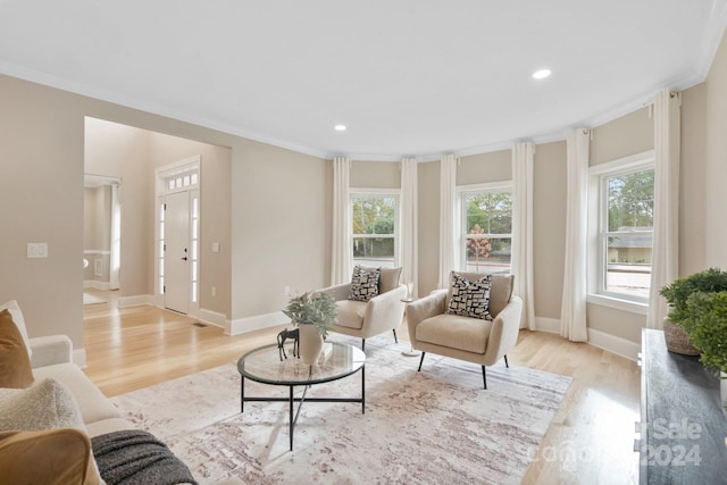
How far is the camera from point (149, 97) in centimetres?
348

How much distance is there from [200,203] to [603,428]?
5.08 meters

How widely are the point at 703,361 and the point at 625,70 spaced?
282 centimetres

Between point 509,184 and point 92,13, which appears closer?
point 92,13

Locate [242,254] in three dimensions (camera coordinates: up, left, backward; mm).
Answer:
(-164, 1584, -4645)

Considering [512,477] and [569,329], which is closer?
[512,477]

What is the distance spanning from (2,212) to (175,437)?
2.40 metres

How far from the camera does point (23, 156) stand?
2986 mm

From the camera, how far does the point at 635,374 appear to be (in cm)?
321

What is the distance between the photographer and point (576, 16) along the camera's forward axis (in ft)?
7.22

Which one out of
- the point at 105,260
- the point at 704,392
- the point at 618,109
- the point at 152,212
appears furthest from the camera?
the point at 105,260

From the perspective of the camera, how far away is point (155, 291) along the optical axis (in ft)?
20.6

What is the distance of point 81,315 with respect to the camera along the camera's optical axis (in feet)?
10.9

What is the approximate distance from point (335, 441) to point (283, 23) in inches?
105

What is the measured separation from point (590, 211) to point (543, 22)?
8.61ft

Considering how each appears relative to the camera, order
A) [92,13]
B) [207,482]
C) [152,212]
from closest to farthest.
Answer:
1. [207,482]
2. [92,13]
3. [152,212]

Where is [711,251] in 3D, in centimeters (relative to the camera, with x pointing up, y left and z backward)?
(-7, -269, -274)

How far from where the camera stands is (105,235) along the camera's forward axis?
28.2 feet

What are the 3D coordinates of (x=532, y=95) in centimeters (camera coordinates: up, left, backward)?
(140, -162, -340)

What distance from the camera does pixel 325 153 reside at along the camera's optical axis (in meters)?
5.71

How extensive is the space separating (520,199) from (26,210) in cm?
533

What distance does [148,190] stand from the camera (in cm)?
639

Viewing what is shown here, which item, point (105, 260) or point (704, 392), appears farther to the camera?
point (105, 260)
